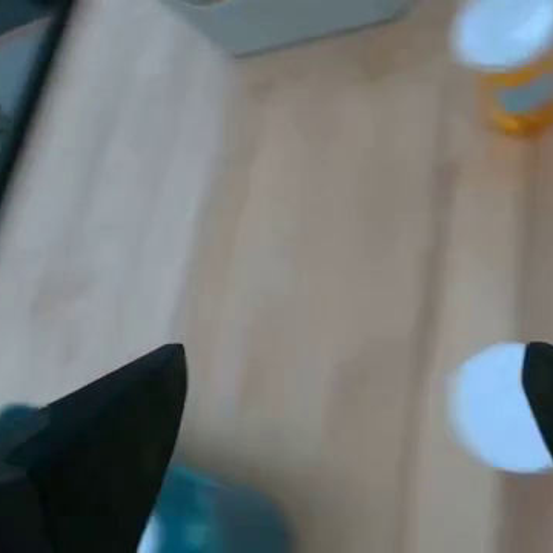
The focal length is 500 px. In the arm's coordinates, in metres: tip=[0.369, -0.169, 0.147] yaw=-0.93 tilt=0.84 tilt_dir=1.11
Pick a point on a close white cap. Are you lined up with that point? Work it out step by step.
Close white cap: at (495, 424)
Spot straight below the gripper: (452, 413)
Error right in the image ≈ 0.014 m
Error up in the image ≈ -0.004 m
Image right, in the arm's axes = (cos(yaw), sin(yaw)) = (cos(-0.93), sin(-0.93)) = (0.598, -0.802)
Image up, in the arm's axes = (-sin(yaw), cos(yaw)) = (0.802, 0.598)
Move = error right × image right + error up × image up = 0.014 × (0.598, -0.802) + (-0.004) × (0.802, 0.598) = (0.005, -0.014) m
New position = tip + move = (0.369, -0.169) + (0.005, -0.014) = (0.374, -0.183) m
Length of the move = √(0.005² + (-0.014)²) = 0.015 m
Lined up (within 0.02 m)? 0.015 < 0.02, so yes
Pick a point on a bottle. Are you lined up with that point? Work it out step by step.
Bottle: at (509, 31)
Spot straight below the gripper: (452, 413)
Error right in the image ≈ 0.044 m
Error up in the image ≈ 0.168 m
Image right, in the arm's axes = (cos(yaw), sin(yaw)) = (cos(-0.93), sin(-0.93)) = (0.598, -0.802)
Image up, in the arm's axes = (-sin(yaw), cos(yaw)) = (0.802, 0.598)
Move = error right × image right + error up × image up = 0.044 × (0.598, -0.802) + 0.168 × (0.802, 0.598) = (0.161, 0.065) m
New position = tip + move = (0.369, -0.169) + (0.161, 0.065) = (0.530, -0.104) m
Length of the move = √(0.161² + 0.065²) = 0.174 m
Lined up (within 0.02 m)? 0.174 ≥ 0.02, so no
